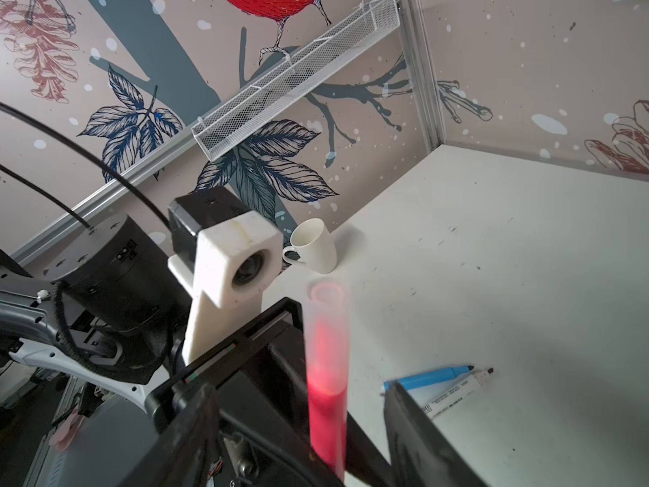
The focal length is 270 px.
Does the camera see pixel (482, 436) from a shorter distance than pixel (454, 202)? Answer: yes
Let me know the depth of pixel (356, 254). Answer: 24.7 in
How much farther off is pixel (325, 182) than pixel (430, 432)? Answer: 26.0 in
